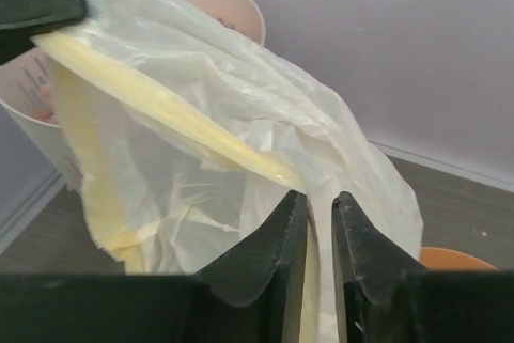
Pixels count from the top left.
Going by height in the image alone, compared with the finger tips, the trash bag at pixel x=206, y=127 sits higher.
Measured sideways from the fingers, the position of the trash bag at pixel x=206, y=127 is 5 centimetres left.
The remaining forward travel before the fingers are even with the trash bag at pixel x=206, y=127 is 6 centimetres.
